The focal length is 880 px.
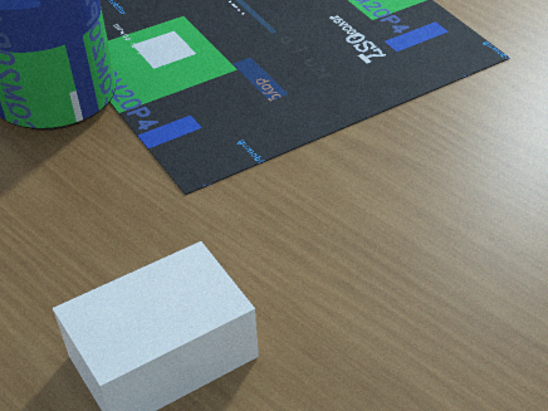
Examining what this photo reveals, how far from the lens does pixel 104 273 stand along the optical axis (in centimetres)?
45.3

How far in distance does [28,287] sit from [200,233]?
0.294 ft

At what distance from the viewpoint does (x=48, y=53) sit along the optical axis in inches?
19.44

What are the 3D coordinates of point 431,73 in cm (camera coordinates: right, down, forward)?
(10.1, -8.4, 56.5)

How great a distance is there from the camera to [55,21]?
0.484m

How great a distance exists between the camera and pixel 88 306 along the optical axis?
1.285ft

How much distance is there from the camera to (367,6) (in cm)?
62.2

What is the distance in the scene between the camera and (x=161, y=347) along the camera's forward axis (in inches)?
14.73

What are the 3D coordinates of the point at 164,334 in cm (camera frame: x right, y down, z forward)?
(-4.7, 5.5, 37.9)

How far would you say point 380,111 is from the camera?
53.9cm

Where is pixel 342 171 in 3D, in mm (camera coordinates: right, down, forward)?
(39, -19, 503)

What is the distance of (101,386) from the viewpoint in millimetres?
362

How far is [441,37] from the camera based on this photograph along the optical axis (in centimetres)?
59.4
